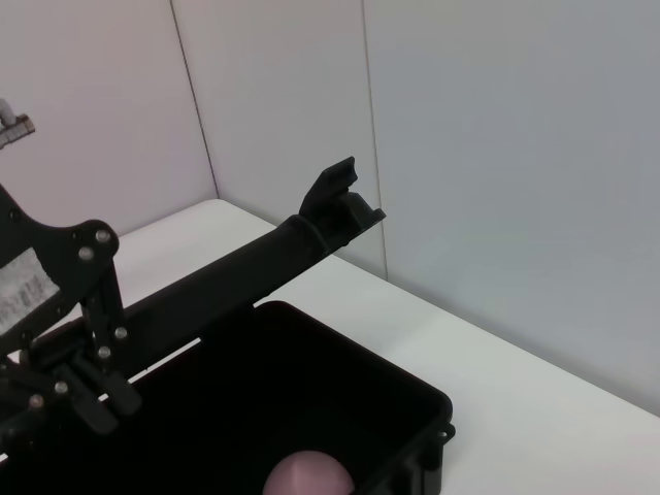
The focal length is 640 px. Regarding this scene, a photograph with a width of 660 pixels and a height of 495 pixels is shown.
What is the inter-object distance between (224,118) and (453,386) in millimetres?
572

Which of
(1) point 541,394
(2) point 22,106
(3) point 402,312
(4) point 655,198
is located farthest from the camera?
(2) point 22,106

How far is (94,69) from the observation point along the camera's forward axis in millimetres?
925

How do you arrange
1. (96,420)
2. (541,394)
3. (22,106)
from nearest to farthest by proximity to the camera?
(96,420) → (541,394) → (22,106)

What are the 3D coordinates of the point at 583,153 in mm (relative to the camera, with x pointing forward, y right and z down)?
(495, 207, -68)

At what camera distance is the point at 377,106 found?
2.201ft

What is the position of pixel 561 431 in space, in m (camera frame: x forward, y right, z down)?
(0.533, 0.204, 0.157)

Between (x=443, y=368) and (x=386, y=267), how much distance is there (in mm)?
199

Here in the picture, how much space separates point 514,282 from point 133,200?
665mm

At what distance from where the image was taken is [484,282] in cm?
65.0

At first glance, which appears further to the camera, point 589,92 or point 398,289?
point 398,289

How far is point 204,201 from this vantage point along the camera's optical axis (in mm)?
1127

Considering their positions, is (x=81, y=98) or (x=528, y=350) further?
(x=81, y=98)

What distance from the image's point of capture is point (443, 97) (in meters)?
0.588

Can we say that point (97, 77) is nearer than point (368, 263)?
No

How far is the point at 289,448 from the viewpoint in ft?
1.843

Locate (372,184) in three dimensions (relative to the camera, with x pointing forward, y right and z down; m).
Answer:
(0.738, 0.069, -0.067)

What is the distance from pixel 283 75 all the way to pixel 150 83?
28.7 centimetres

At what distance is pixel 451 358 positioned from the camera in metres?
0.625

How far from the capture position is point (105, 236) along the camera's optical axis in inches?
11.17

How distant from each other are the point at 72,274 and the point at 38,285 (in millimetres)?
14

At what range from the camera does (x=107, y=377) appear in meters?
0.299
